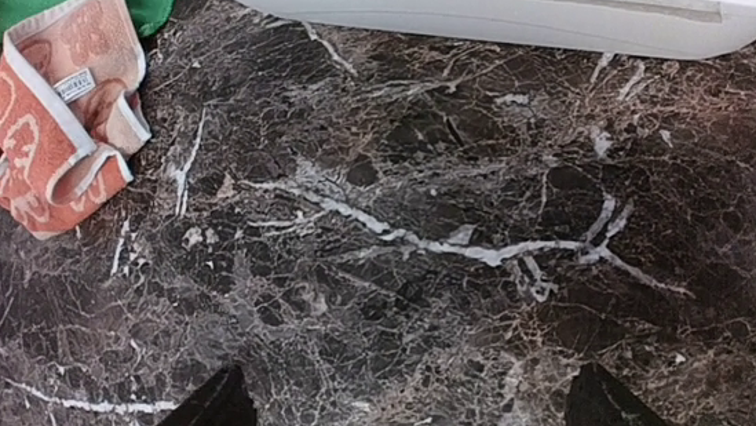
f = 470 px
Question: Looking at this wrist camera image, in which direction, left or right, would the orange towel at pixel (x=68, y=119) have to be shifted to sit in line with the gripper? Format: JSON
Answer: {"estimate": "right"}

Question: Does 0.081 meters of forward motion overshoot the orange towel at pixel (x=68, y=119), in terms of where the gripper's fingertips end up? Format: JSON
Answer: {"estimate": false}

